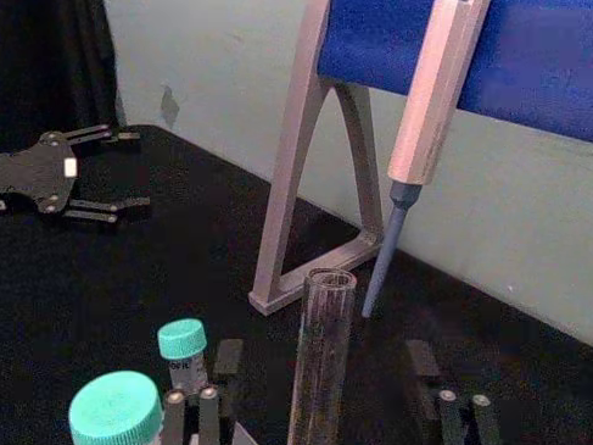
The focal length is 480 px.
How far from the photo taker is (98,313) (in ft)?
1.398

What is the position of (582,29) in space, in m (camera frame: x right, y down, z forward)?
(0.138, -0.093, 0.223)

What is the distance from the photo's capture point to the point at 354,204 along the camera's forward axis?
55.6 centimetres

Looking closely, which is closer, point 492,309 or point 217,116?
point 492,309

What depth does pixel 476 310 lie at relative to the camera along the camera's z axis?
42.9cm

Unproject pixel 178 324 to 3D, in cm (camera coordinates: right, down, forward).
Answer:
(-5.7, 5.0, 23.6)

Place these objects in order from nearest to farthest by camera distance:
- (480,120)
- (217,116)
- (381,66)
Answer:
1. (381,66)
2. (480,120)
3. (217,116)

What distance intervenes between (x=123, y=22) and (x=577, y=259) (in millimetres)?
808

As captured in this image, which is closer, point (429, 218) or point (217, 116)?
point (429, 218)

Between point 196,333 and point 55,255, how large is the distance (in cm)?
34.7

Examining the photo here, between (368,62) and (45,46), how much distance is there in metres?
0.803

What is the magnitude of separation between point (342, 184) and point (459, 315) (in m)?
0.205

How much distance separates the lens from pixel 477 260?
452 millimetres

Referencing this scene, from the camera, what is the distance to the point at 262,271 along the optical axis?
424mm

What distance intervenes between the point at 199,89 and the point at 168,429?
0.669 metres

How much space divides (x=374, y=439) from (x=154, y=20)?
703 mm

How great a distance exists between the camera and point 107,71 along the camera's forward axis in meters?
0.942

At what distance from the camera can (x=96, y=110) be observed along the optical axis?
3.171 ft

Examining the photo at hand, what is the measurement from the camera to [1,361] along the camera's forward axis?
37.7 cm

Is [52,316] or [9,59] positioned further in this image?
[9,59]

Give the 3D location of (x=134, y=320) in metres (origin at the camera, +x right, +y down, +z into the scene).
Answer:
(-0.140, 0.084, 0.420)

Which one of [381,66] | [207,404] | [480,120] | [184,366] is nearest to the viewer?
[207,404]

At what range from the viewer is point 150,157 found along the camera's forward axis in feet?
2.442
